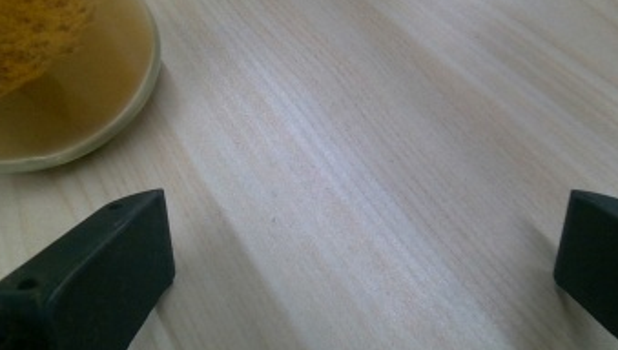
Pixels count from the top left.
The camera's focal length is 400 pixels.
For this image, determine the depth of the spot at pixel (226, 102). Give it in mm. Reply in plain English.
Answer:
The spot at pixel (226, 102) lies at roughly 63 millimeters from the camera.
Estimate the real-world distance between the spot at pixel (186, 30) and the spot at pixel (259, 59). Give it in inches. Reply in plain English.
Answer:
A string stretched from the spot at pixel (186, 30) to the spot at pixel (259, 59) would measure 0.6 inches.
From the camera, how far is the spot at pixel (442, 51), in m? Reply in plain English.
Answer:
The estimated depth of the spot at pixel (442, 51) from the camera is 0.068 meters.
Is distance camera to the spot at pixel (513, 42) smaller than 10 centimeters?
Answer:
yes
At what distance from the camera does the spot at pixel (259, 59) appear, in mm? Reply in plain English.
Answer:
The z-distance from the camera to the spot at pixel (259, 59) is 67 millimeters.
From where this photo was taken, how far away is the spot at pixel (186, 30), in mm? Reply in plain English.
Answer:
The distance from the camera to the spot at pixel (186, 30) is 71 millimeters.
